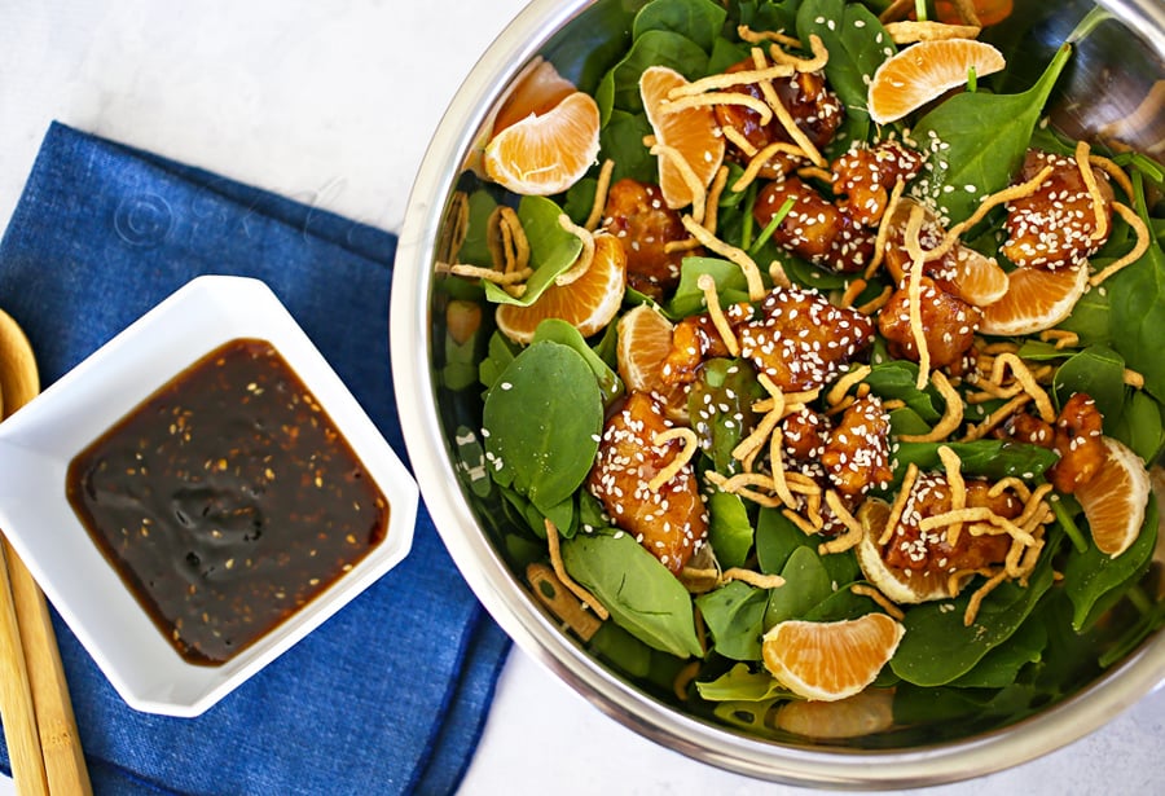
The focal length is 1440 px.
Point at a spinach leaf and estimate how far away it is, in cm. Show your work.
Pixel: (981, 140)
Edges: (931, 197), (1069, 45)
Size in pixels = sqrt((1069 - 931)**2 + (197 - 45)**2) = 205 px
True size ~ 6.6 cm
Distance = focal length * true size / size in pixels = 1440 * 6.6 / 205 = 46.4 cm
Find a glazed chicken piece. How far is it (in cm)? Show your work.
Pixel: (633, 475)
Edges: (619, 410), (682, 568)
Size in pixels = sqrt((682 - 619)**2 + (568 - 410)**2) = 170 px
True size ~ 5.2 cm
Distance = focal length * true size / size in pixels = 1440 * 5.2 / 170 = 44.0 cm
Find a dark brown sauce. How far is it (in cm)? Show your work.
Pixel: (227, 500)
Edges: (167, 637), (286, 363)
Size in pixels = sqrt((286 - 167)**2 + (637 - 363)**2) = 299 px
True size ~ 10.1 cm
Distance = focal length * true size / size in pixels = 1440 * 10.1 / 299 = 48.6 cm
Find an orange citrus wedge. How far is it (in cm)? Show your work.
Pixel: (830, 654)
Edges: (765, 664), (901, 640)
Size in pixels = sqrt((901 - 765)**2 + (664 - 640)**2) = 138 px
True size ~ 4.2 cm
Distance = focal length * true size / size in pixels = 1440 * 4.2 / 138 = 43.8 cm
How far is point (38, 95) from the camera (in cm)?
53.2
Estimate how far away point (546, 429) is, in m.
0.443
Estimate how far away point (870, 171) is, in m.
0.455
